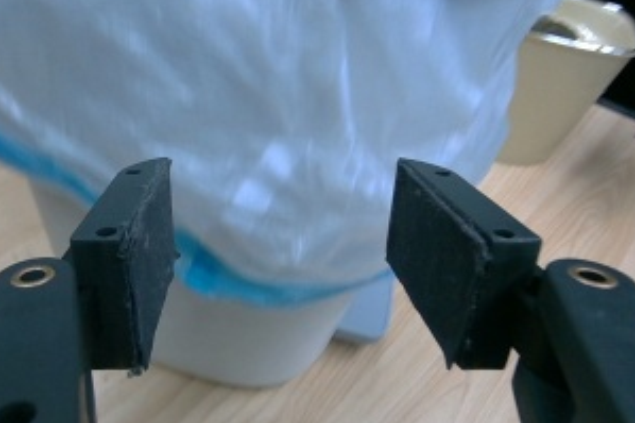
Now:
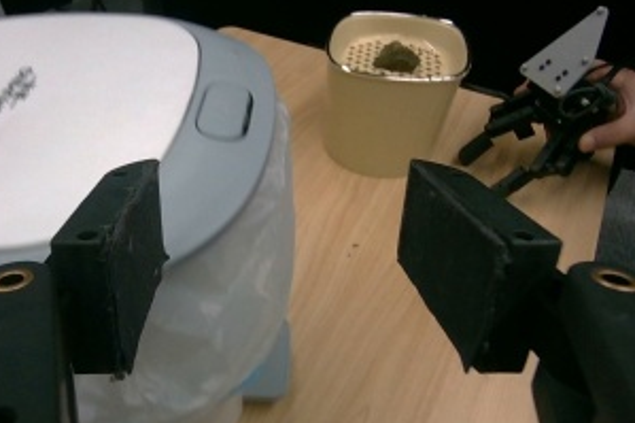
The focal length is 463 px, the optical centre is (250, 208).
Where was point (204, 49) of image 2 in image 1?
out of view
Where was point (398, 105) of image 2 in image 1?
[548, 74]
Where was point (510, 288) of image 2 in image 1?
on the gripper
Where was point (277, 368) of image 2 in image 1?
[377, 307]
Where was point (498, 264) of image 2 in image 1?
on the gripper
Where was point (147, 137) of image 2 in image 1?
out of view
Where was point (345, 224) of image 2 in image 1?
hidden
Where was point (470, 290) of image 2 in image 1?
on the gripper
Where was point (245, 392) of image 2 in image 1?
[338, 322]
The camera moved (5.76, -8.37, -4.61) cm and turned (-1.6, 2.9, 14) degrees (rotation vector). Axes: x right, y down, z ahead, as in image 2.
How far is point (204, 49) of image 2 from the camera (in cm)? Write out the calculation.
Match in image 1: out of view, so can't triangulate
Depth ≈ 23.1 cm
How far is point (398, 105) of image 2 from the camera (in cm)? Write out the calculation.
Match in image 1: (548, 74)
Lens distortion: small
With the camera's turn undone = (548, 74) rotated by (1.6, -2.9, -14) degrees = (477, 0)
Disparity in y = 0 - 105 = -105 px
Pixels from centre = 0 - 208 = -208 px
Depth = (focal length × move down - pixels from centre × move ahead) / disparity = (463 × (-8.37) - (-208) × (-4.61)) / (-105) = (-3875.31 - 958.88) / (-105) = -4834.19 / (-105) = 46.0 cm
